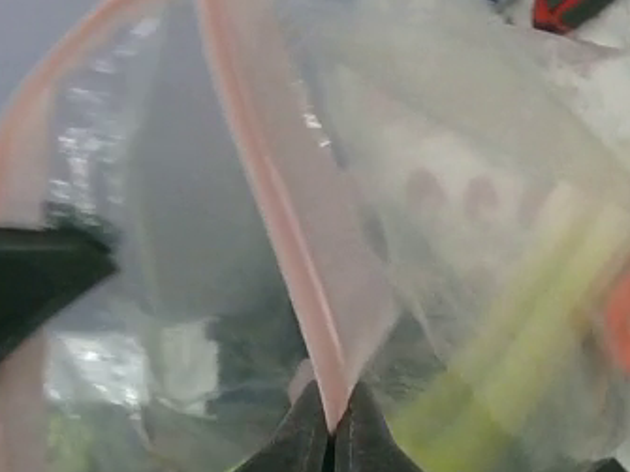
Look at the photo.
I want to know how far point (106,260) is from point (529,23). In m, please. 0.347 m.
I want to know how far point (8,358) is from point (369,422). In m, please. 0.125 m.
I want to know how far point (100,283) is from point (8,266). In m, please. 0.022 m.
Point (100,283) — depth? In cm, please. 18.8 cm.
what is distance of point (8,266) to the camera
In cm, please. 18.4 cm.
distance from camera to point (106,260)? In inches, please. 7.3 in.
